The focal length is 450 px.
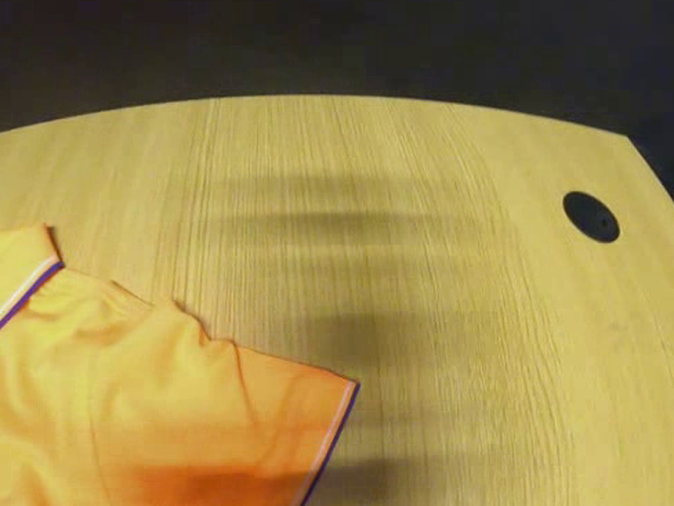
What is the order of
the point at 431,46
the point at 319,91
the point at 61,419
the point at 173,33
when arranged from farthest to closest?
the point at 319,91 → the point at 431,46 → the point at 173,33 → the point at 61,419

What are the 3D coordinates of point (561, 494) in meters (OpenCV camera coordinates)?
(0.130, 0.135, 0.182)

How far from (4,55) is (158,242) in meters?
0.24

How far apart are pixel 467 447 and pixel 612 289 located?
170mm

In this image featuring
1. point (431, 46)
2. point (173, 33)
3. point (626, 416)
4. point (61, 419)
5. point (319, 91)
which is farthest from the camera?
point (319, 91)

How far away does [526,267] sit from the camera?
0.27 m

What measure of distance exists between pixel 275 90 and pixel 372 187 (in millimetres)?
137

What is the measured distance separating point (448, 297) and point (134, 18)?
11.90 inches

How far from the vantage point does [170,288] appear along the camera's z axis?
9.20 inches

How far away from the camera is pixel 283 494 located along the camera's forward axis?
0.17 meters

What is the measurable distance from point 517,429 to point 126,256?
250 millimetres

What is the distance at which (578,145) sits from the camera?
366 mm

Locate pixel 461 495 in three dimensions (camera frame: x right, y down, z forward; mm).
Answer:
(67, 128, 180)

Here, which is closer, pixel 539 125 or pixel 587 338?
pixel 587 338

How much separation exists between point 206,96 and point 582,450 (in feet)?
1.29

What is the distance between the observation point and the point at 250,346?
0.714 feet

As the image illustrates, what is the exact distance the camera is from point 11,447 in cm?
15.8

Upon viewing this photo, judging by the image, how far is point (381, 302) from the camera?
0.791 ft

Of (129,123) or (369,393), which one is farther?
(129,123)

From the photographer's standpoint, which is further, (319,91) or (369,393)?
(319,91)

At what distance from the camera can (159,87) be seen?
326 millimetres

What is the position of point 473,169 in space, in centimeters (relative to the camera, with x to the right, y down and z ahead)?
(10.3, -7.4, 31.9)

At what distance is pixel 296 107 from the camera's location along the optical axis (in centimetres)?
34.6
